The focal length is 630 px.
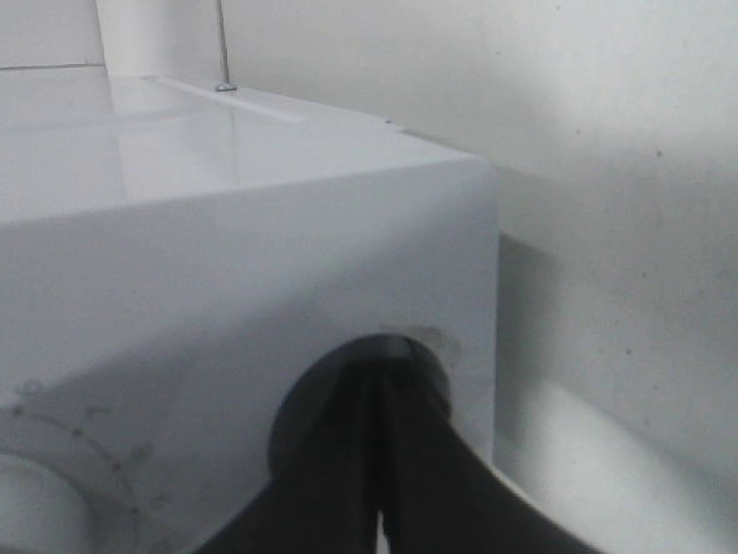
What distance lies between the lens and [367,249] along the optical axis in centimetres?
9.9

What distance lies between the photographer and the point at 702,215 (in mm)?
90

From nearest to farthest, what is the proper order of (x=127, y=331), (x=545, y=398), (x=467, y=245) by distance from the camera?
(x=127, y=331) < (x=467, y=245) < (x=545, y=398)

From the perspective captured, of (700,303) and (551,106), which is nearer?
(700,303)

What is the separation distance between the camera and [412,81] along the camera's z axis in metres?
0.16

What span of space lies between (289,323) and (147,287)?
0.02 meters

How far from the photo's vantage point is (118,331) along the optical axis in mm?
84

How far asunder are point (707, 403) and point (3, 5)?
79.0 cm

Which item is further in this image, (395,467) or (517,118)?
(517,118)

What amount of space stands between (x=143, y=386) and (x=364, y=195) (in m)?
0.04

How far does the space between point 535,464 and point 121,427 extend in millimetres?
83

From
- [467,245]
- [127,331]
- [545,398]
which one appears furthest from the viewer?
[545,398]

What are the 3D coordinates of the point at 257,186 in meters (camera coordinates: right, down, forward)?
(-0.016, -0.013, 0.091)

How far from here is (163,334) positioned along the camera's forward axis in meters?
0.09

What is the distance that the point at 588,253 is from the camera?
111 mm

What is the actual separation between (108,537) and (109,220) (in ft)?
0.15

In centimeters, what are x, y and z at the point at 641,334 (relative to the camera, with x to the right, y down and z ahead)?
(4.4, 0.9, 10.3)

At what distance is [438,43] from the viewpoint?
14.6cm

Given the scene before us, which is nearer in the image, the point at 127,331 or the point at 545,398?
the point at 127,331

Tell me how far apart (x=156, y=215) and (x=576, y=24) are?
7.6 cm

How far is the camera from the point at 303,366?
0.10 metres

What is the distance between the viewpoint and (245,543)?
6.4cm

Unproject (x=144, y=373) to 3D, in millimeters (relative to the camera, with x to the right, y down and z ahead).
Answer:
(-31, 13, 87)
